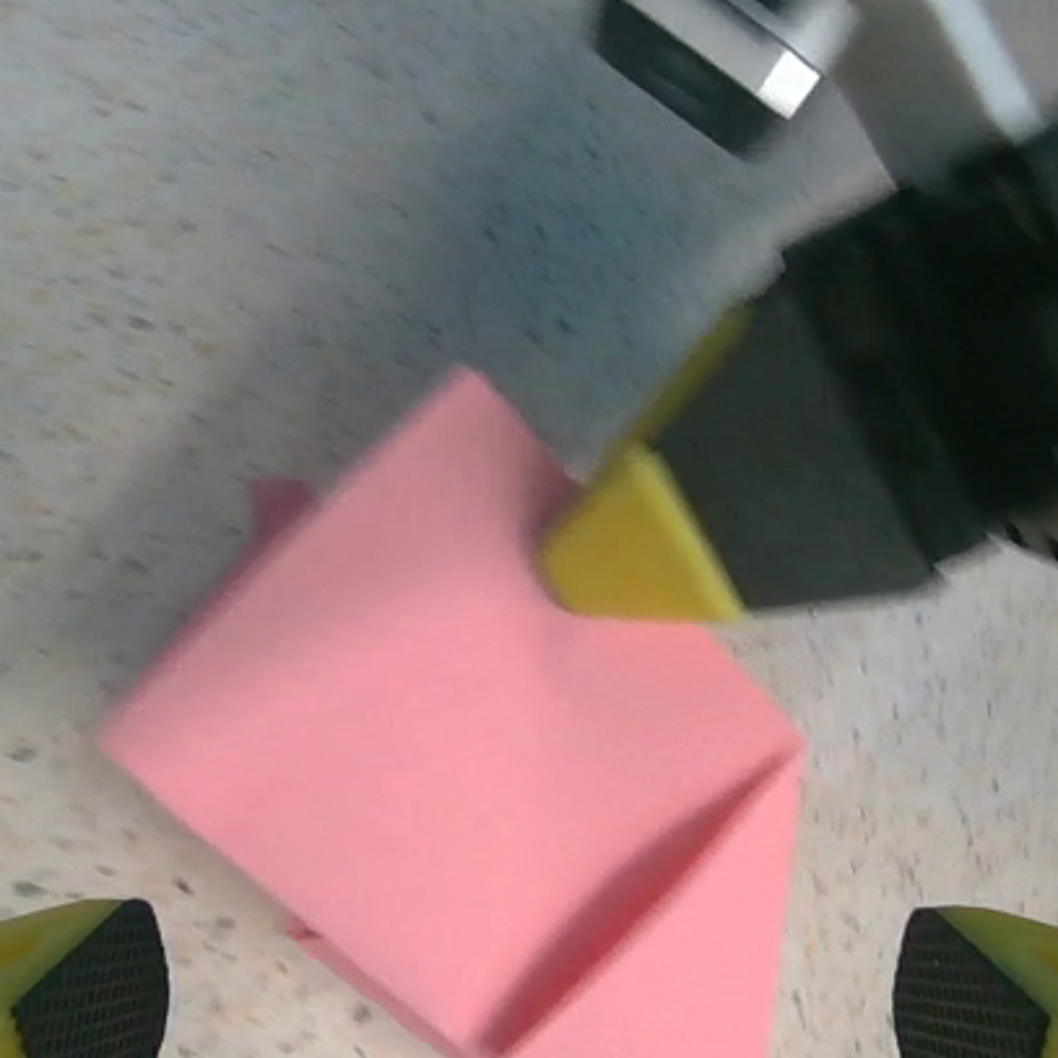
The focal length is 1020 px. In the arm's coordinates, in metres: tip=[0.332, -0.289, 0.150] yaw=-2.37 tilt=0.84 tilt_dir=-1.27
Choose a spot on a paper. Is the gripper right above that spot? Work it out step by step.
Paper: at (438, 794)
Where the gripper would land: (266, 900)
Gap right in the image ~ 0.029 m
Gap up in the image ~ 0.020 m
Image right, in the arm's axes = (cos(yaw), sin(yaw)) = (cos(-2.37), sin(-2.37)) = (-0.717, -0.697)
Image up, in the arm's axes = (-sin(yaw), cos(yaw)) = (0.697, -0.717)
Move = gap right * image right + gap up * image up = 0.029 * (-0.717, -0.697) + 0.020 * (0.697, -0.717) = (-0.007, -0.035) m
Target = tip + move = (0.332, -0.289) + (-0.007, -0.035) = (0.325, -0.324) m
Length of the move = sqrt((-0.007)**2 + (-0.035)**2) = 0.036 m
Lined up (within 0.02 m)? 0.036 >= 0.02, so no
